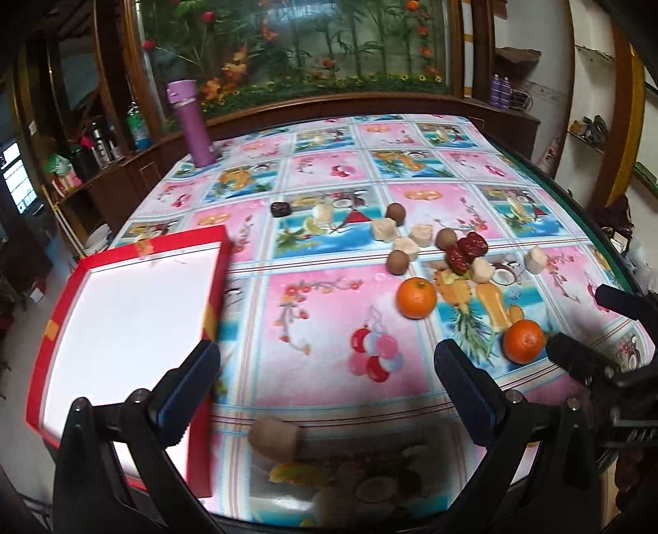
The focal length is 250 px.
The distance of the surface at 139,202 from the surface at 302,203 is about 141 cm.
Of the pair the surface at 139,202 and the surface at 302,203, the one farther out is the surface at 139,202.
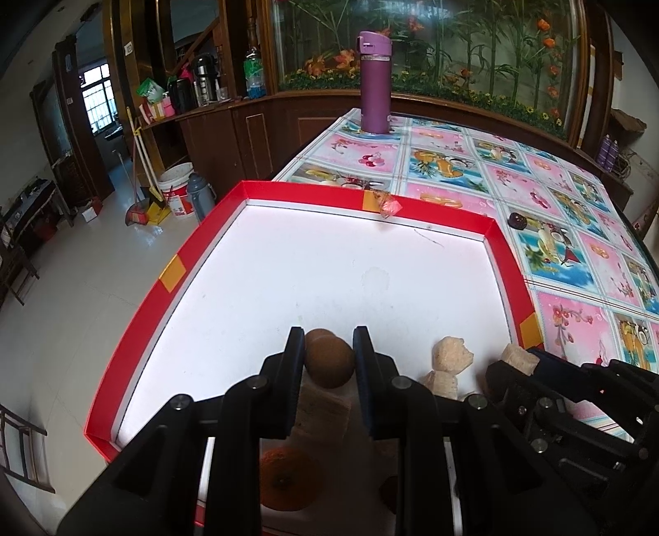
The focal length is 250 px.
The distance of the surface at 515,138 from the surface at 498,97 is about 24 cm.
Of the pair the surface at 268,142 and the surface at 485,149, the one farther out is the surface at 268,142.
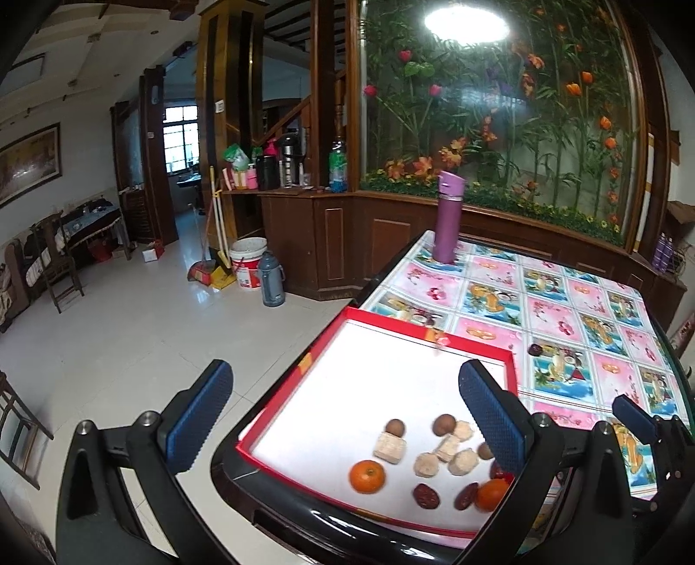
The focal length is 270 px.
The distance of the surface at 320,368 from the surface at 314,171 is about 150 cm.
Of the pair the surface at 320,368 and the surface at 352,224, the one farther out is the surface at 352,224.
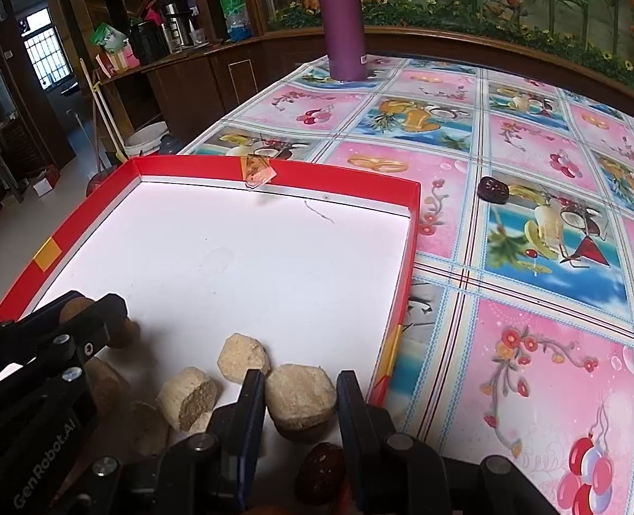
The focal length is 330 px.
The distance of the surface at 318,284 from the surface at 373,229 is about 6 cm.
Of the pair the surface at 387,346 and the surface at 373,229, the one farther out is the surface at 373,229.
